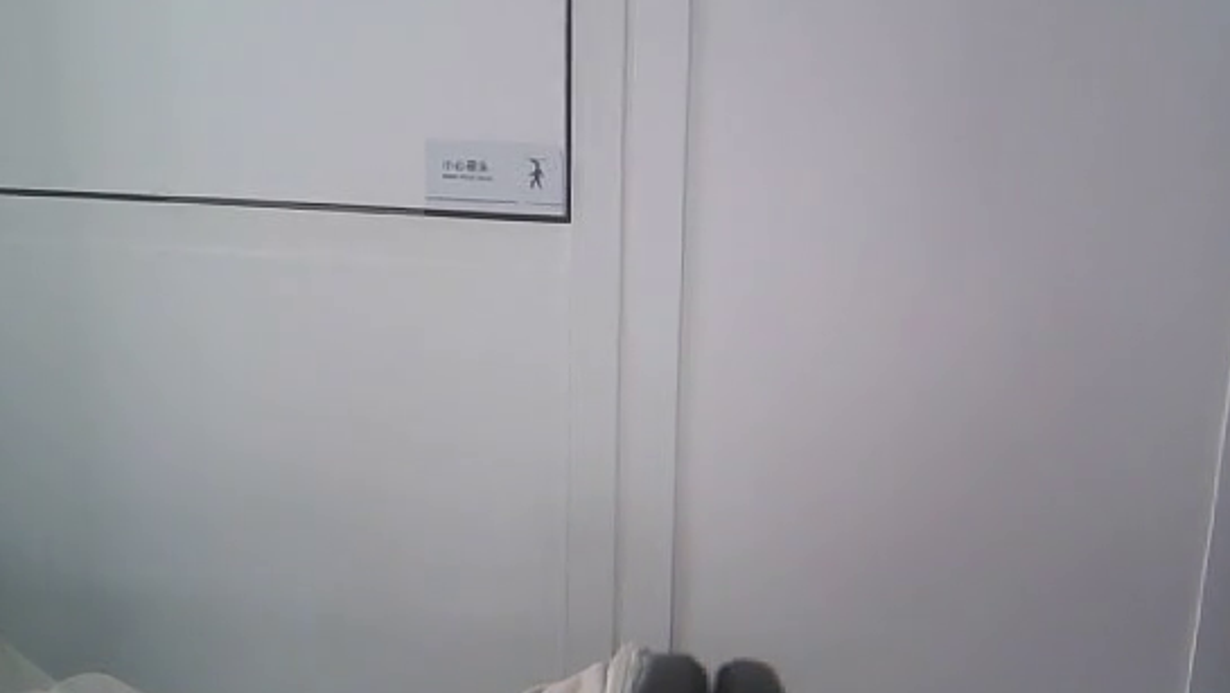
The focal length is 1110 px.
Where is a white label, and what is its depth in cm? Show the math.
Location: (475, 177)
Endpoints: (428, 175), (566, 181)
Apparent span = √((566 - 428)² + (181 - 175)²) = 138 px
True span ≈ 14.7 cm
Distance = focal length · true span / apparent span = 1110 · 14.7 / 138 = 118.2 cm
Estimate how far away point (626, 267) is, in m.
1.150
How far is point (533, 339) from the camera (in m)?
1.186
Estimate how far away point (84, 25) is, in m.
1.195
